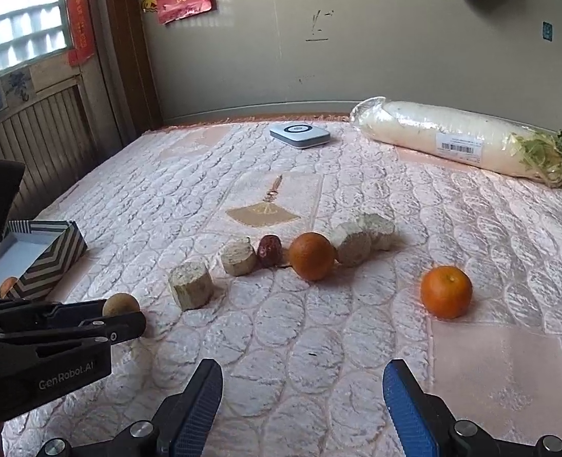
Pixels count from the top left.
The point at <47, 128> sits 53 centimetres from the camera.
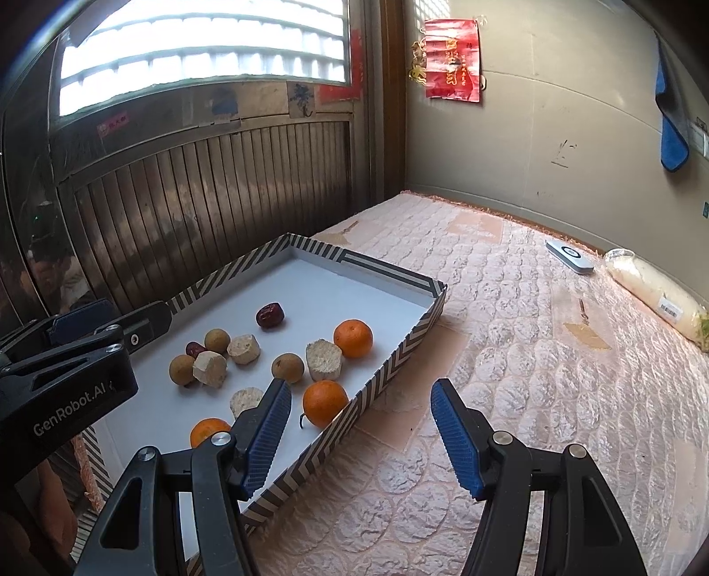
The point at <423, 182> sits 76 centimetres from the camera.
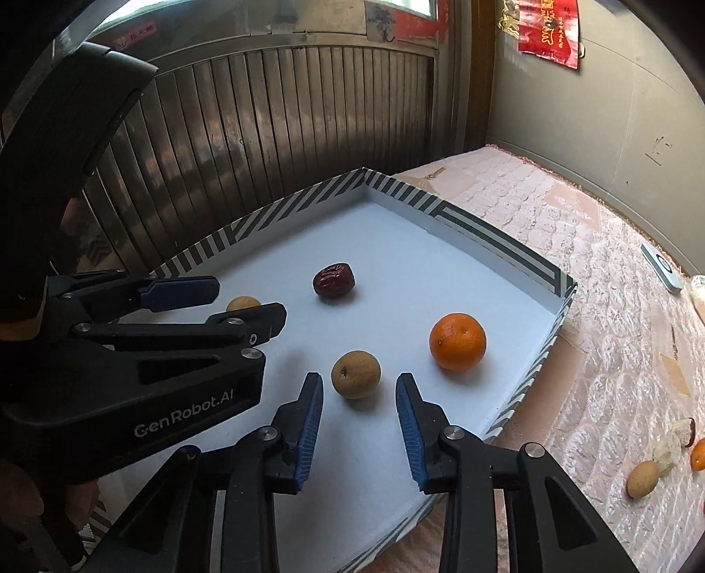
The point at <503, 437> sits 12 centimetres from the camera.
